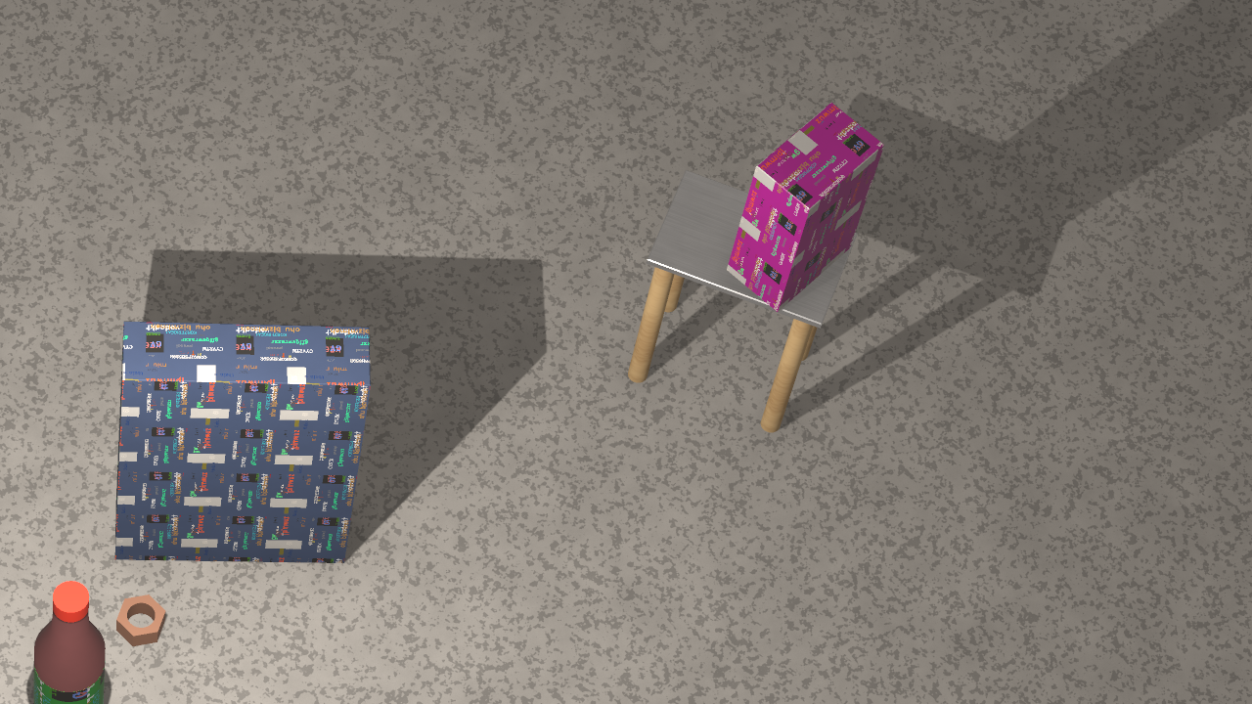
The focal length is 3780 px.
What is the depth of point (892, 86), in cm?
382.9
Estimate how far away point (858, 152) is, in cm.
331.7
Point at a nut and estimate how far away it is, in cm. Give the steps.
Location: (141, 607)
Edges: (140, 595), (140, 644)
Size in the image = 644 − 595 = 49 px
True size ≈ 4.5 cm
Depth = focal length × true size ÷ size in the image = 3780 × 4.5 ÷ 49 = 347.1 cm
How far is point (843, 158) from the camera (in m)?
3.310
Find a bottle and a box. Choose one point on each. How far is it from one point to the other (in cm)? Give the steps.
Bottle: pixel (69, 652), depth ≈ 318.2 cm
Box: pixel (239, 441), depth ≈ 325.7 cm
Difference across the image ≈ 22.2 cm
Depth difference = 325.7 − 318.2 = 7.5 cm
Total distance = √(difference across the image² + depth difference²) = √(22.2² + 7.5²) = 23.4 cm
